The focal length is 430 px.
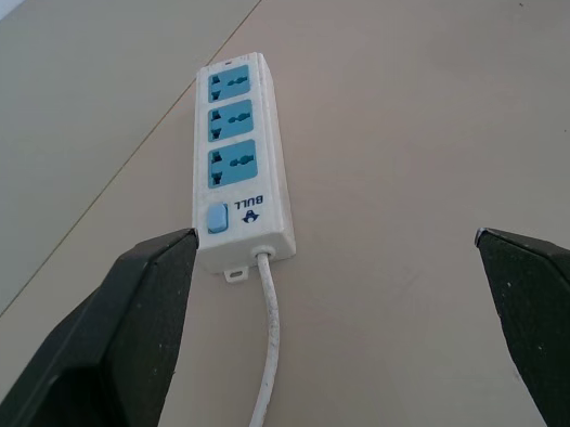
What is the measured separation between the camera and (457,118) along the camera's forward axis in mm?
291

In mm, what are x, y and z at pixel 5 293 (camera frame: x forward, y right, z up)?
(318, -206, -59)

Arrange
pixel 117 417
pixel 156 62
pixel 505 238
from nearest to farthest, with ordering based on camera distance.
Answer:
pixel 117 417 < pixel 505 238 < pixel 156 62

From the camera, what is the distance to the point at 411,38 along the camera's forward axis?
13.56 inches

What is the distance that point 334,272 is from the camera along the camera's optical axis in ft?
0.851

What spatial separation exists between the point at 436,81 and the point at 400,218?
119 millimetres

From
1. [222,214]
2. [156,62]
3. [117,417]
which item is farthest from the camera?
[156,62]

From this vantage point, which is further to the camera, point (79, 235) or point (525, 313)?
point (79, 235)

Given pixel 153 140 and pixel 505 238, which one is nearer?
pixel 505 238

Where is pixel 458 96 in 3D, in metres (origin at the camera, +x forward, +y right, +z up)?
(0.300, 0.124, 0.083)

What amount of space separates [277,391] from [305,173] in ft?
0.482

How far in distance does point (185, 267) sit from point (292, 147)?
235 mm

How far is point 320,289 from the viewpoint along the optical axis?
25.5cm

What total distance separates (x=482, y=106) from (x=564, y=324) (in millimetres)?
257

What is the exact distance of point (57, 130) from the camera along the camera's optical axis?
41.2cm

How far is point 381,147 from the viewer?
0.296 m

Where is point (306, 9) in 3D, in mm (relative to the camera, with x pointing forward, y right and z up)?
(415, 21, 200)

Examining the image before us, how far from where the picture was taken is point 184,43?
437mm

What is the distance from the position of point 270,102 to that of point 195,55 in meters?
0.162

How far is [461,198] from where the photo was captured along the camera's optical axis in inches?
10.15

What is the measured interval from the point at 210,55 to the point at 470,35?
0.233m

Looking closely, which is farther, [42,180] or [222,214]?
[42,180]

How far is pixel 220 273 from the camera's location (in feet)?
0.889
